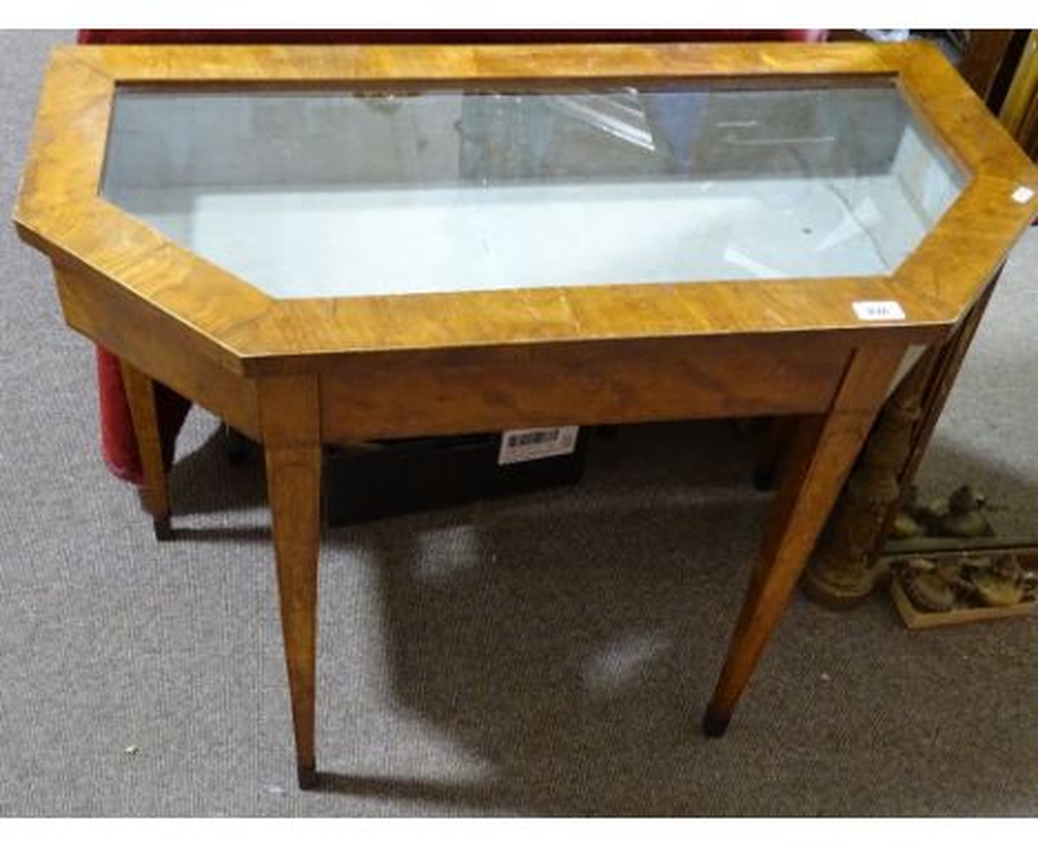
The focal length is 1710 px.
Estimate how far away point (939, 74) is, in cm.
185.7
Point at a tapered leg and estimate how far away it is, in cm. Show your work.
Pixel: (296, 544)
Edges: (287, 380), (304, 788)
Apparent size = sqrt((304 - 287)^2 + (788 - 380)^2) = 408 px
True size ≈ 37.6 cm
Depth = focal length * true size / apparent size = 1710 * 37.6 / 408 = 157.6 cm
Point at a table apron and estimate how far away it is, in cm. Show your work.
Pixel: (577, 386)
Edges: (320, 404), (843, 369)
Apparent size = sqrt((843 - 320)^2 + (404 - 369)^2) = 524 px
True size ≈ 47.5 cm
Depth = focal length * true size / apparent size = 1710 * 47.5 / 524 = 155.0 cm
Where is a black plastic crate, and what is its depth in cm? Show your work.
Pixel: (433, 475)
Edges: (324, 486), (582, 462)
Apparent size = sqrt((582 - 324)^2 + (486 - 462)^2) = 259 px
True size ≈ 32.6 cm
Depth = focal length * true size / apparent size = 1710 * 32.6 / 259 = 215.2 cm
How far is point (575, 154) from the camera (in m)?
1.841
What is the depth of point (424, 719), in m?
1.962
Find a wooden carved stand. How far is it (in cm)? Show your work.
Pixel: (886, 471)
Edges: (823, 604), (996, 276)
Apparent size = sqrt((996 - 823)^2 + (604 - 276)^2) = 371 px
True size ≈ 44.1 cm
Depth = focal length * true size / apparent size = 1710 * 44.1 / 371 = 203.3 cm
